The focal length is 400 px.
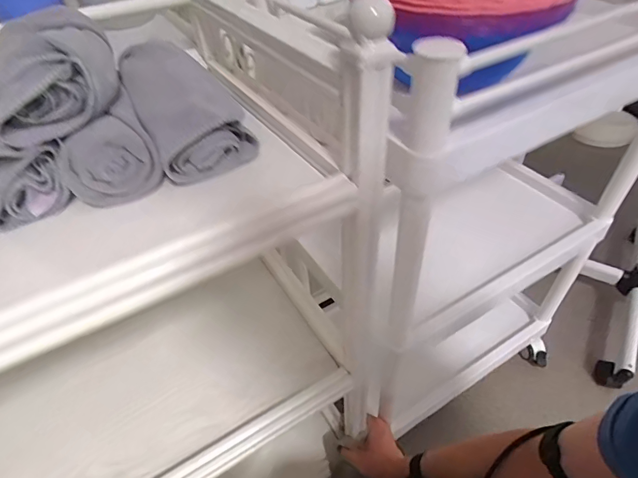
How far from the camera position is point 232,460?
1.541 ft

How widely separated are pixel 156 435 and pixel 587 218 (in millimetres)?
731

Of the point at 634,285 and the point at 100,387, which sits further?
the point at 634,285

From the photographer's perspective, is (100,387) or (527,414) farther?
(527,414)

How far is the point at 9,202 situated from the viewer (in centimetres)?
30.1

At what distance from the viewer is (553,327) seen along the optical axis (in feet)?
3.10

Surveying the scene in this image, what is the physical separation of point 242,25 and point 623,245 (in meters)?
1.29

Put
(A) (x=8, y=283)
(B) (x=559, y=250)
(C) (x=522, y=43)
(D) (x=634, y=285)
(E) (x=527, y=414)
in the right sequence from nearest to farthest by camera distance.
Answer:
(C) (x=522, y=43), (A) (x=8, y=283), (B) (x=559, y=250), (E) (x=527, y=414), (D) (x=634, y=285)

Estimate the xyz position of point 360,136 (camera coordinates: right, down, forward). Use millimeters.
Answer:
(28, -70, 276)

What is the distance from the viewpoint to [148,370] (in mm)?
530

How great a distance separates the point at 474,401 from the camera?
34.59 inches

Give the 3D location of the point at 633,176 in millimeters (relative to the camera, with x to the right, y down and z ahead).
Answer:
(471, -93, 605)

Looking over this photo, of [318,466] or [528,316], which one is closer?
[318,466]

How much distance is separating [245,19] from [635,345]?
950mm

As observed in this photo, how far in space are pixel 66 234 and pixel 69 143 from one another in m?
0.10

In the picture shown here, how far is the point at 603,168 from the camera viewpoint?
1.27m

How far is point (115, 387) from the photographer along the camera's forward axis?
520 millimetres

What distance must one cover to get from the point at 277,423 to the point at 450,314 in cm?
27.3

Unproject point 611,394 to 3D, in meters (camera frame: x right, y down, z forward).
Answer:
(0.619, 0.329, 0.855)

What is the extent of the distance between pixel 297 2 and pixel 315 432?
75.8cm

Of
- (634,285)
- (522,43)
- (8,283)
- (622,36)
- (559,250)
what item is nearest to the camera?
(522,43)

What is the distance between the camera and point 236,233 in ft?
0.90

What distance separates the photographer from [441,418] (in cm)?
84.5
